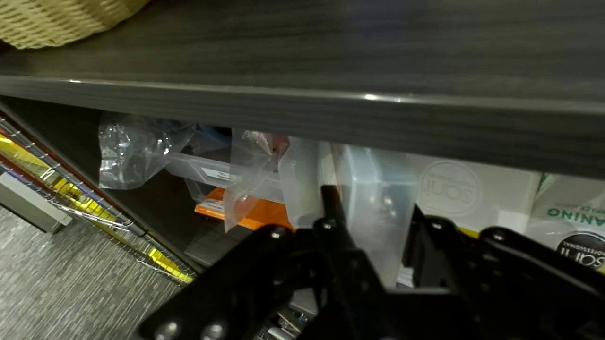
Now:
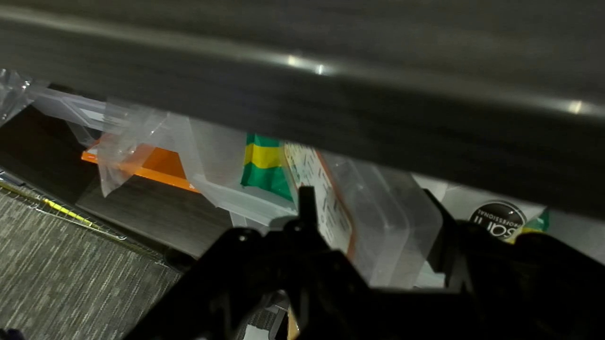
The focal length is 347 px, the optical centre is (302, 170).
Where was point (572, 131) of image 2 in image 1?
[567, 122]
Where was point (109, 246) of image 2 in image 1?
hidden
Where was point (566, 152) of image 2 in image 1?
[569, 135]
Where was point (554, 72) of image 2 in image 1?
[555, 93]
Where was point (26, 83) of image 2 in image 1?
[166, 150]
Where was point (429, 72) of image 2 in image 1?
[483, 99]
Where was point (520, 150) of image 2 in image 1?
[543, 138]
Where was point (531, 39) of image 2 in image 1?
[542, 79]
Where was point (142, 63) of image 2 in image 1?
[311, 111]
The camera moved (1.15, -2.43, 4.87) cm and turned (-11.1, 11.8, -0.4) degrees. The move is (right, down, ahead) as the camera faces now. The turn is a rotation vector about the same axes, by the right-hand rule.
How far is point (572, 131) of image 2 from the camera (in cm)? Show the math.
In image 1: (567, 122)
Lens distortion: small
Without the rotation = (567, 122) rotated by (11.1, -11.8, 0.4) degrees = (477, 63)
Shift in x = 477 - 572 = -95 px
Pixels from centre = 477 - 302 = 175 px
Depth = (focal length * move right - pixels from centre * move ahead) / shift = (347 * 1.15 - 175 * 4.87) / (-95) = (399.05 - 852.25) / (-95) = -453.2 / (-95) = 4.8 cm
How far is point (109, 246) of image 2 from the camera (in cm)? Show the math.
In image 1: hidden, so can't triangulate
Estimated depth: about 193.4 cm
